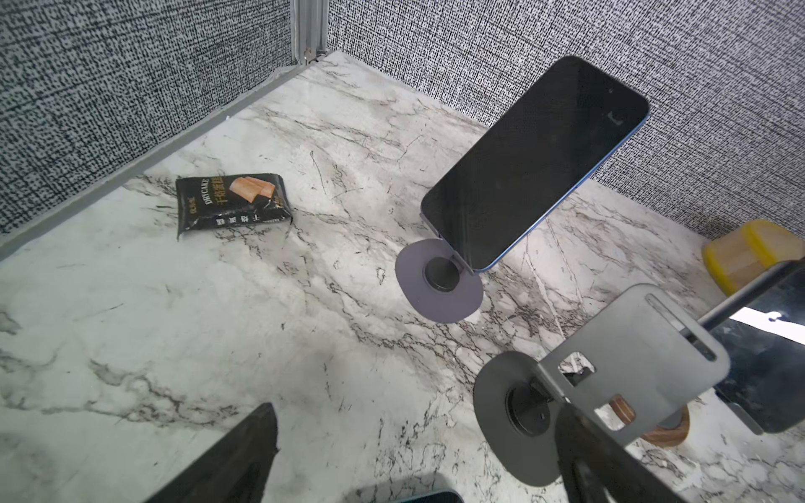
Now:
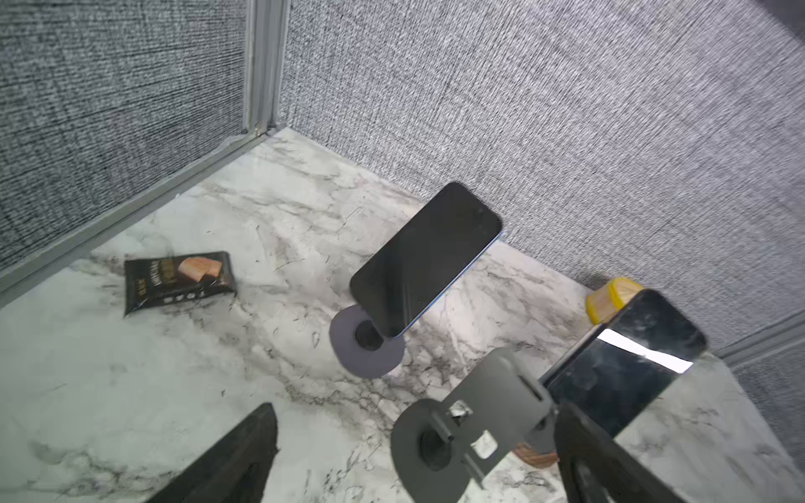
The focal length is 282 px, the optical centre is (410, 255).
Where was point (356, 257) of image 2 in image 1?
[420, 188]
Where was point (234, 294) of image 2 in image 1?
[290, 221]
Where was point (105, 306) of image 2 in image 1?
[160, 226]
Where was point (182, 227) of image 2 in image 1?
[233, 151]
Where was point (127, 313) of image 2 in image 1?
[180, 234]
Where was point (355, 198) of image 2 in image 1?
[415, 125]
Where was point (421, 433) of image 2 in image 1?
[510, 390]
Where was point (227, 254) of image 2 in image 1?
[280, 177]
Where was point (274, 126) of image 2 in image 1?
[324, 52]
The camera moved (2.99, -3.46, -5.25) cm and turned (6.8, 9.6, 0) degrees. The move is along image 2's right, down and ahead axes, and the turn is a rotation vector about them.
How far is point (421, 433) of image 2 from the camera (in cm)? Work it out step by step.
Same point in image 1: (510, 390)
Lens distortion: small, but non-square pixels can throw off triangulation
Depth by eye ≈ 26.2 cm
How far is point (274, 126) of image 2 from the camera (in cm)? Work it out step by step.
Same point in image 1: (324, 52)
Lens distortion: small, but non-square pixels can throw off triangulation
Depth by eye ≈ 52.7 cm
